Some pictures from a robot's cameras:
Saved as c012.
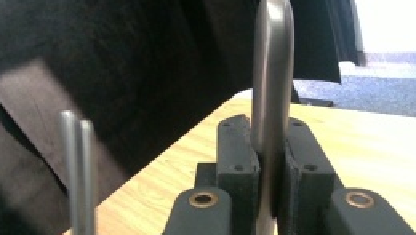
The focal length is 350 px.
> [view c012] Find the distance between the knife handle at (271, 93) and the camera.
3.1 inches.
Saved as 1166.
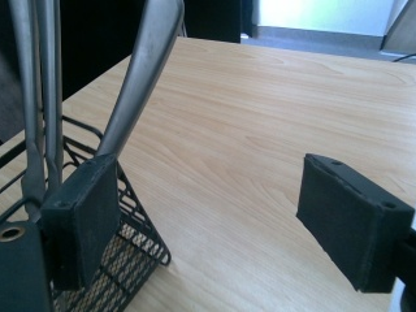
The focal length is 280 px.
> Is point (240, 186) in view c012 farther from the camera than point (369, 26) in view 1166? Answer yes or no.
No.
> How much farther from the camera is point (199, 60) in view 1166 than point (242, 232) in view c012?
16.2 inches.
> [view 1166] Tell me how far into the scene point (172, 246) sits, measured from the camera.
9.9 inches.
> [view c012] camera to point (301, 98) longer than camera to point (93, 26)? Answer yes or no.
Yes.
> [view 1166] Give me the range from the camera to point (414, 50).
58.9 inches.
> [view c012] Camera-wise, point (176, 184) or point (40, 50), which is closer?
Point (176, 184).
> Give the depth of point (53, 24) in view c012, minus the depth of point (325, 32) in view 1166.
-20.5 inches.
